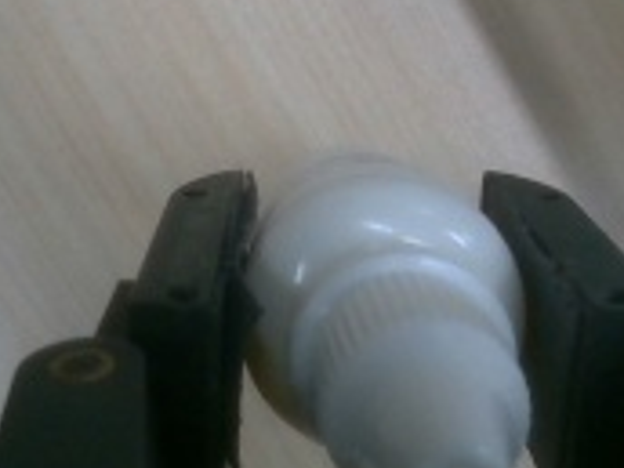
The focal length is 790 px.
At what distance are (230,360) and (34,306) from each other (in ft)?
0.28

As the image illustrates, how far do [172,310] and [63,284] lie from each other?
8.6 centimetres

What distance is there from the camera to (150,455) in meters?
0.06

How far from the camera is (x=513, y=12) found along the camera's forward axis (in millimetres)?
154

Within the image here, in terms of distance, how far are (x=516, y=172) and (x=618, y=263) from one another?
7.7 cm

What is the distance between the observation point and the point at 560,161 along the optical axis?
160 millimetres

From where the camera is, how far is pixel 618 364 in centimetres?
7.6

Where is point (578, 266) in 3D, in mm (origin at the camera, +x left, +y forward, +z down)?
(-27, 82, 3)

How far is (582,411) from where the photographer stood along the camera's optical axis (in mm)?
77

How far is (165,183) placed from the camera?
0.15m

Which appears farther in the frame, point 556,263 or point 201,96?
point 201,96

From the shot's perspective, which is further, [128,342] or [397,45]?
[397,45]

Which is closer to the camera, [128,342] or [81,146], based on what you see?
[128,342]

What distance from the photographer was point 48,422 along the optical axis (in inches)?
2.47

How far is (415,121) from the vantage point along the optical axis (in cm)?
15.5

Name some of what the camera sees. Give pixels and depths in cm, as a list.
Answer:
- small white bottle [393, 335]: 7.2 cm

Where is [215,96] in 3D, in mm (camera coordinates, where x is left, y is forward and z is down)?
(19, 150, -27)

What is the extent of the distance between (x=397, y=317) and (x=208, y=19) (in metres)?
0.09
